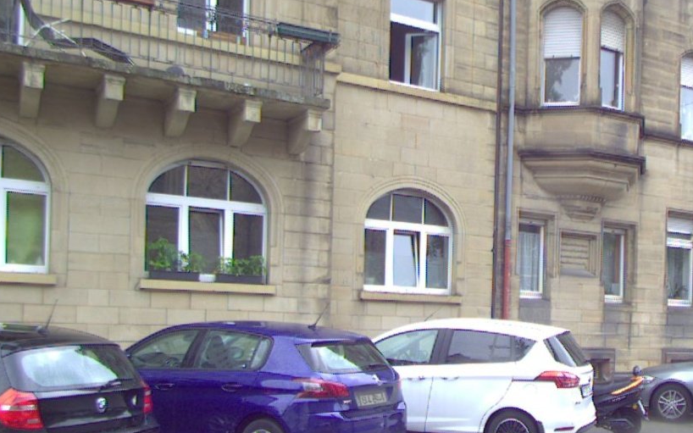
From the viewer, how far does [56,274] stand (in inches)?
499

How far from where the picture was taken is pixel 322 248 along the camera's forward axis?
14509mm

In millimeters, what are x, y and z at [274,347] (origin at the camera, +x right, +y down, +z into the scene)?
(-685, 1205, 8007)

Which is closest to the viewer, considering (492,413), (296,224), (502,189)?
(492,413)

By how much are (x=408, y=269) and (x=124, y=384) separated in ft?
31.1

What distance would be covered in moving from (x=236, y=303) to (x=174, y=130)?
2759 millimetres

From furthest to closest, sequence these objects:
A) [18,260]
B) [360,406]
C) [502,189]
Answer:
[502,189], [18,260], [360,406]

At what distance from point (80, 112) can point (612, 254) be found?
1161 cm

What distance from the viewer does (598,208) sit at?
1784 cm

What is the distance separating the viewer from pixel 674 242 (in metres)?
20.0

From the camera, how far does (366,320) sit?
1517cm

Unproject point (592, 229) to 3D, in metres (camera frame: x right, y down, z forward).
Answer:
(5.33, 0.24, 17.75)

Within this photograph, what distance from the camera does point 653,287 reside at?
724 inches

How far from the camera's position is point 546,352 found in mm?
9296

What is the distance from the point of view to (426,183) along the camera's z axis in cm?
1605

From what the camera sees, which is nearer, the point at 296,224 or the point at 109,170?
the point at 109,170

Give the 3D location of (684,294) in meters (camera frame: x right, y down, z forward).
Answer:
(8.10, 1.75, 19.19)

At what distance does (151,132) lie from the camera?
1343 centimetres

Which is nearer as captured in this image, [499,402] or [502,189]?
[499,402]

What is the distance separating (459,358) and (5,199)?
7379mm

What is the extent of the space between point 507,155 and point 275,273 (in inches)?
220

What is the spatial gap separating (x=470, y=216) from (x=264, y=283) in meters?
4.62

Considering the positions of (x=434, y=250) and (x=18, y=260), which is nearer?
(x=18, y=260)
